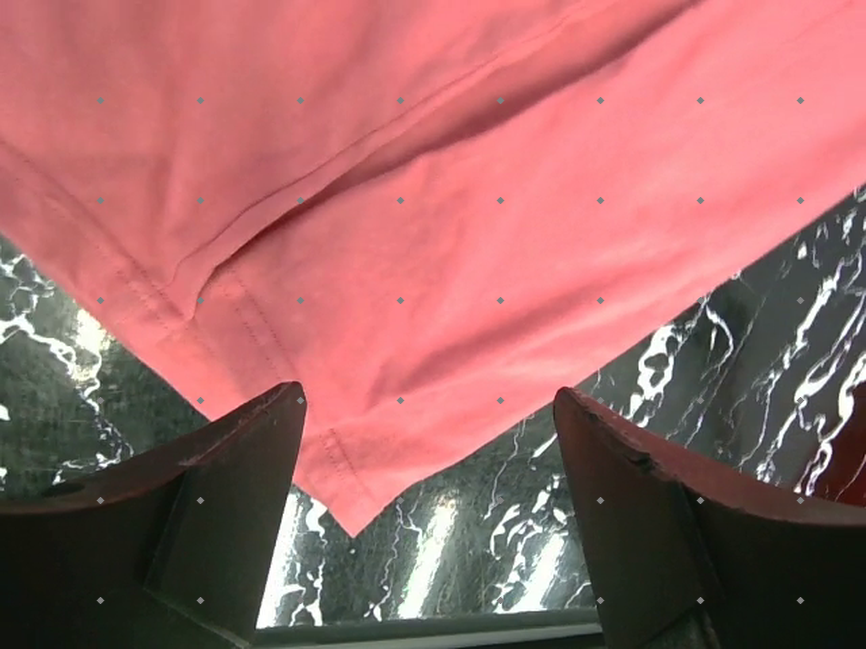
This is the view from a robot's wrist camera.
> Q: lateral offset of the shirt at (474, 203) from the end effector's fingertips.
right 1.6 centimetres
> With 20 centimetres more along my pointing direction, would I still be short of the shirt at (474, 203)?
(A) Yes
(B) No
B
